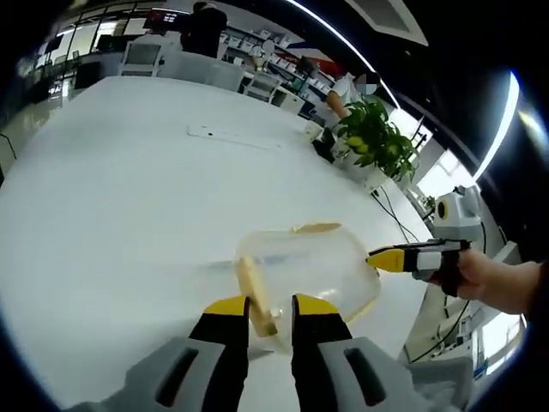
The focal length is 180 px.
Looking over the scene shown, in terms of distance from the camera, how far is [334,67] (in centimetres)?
439.1

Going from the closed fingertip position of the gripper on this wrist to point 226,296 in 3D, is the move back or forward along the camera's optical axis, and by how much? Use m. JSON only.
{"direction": "forward", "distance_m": 0.049}

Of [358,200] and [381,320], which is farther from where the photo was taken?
[358,200]

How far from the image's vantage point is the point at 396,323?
0.258 metres

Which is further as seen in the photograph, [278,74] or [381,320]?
[278,74]

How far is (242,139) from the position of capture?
0.433m

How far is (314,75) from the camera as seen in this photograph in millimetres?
3365

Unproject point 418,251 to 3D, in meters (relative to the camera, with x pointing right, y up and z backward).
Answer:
(0.164, -0.045, -0.150)

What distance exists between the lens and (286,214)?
31.6 centimetres

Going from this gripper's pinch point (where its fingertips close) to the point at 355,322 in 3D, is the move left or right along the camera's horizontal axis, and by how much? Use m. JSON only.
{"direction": "right", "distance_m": 0.133}

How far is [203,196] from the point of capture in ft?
0.821

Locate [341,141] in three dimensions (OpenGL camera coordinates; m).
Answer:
(0.302, 0.305, -0.698)

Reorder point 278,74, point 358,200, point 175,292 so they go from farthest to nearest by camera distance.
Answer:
point 278,74
point 358,200
point 175,292

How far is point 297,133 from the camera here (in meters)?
0.718

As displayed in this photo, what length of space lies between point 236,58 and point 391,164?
5.368 m

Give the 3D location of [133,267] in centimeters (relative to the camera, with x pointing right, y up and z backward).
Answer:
(-14.1, -5.6, -13.9)

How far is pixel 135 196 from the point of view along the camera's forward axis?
0.190 meters

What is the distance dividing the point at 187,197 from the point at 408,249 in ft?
0.945

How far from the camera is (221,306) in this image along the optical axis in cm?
8.8

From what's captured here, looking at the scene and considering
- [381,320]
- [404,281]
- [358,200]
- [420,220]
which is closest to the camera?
[381,320]

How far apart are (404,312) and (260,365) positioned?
367 millimetres

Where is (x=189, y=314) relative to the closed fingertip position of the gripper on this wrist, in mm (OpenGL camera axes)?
(-77, -48, -17)

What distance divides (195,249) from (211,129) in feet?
1.077

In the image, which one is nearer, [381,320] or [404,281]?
[381,320]

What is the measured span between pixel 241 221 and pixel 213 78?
896 millimetres

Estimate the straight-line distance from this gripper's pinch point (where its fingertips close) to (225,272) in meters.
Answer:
0.086

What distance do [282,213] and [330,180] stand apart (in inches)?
11.26
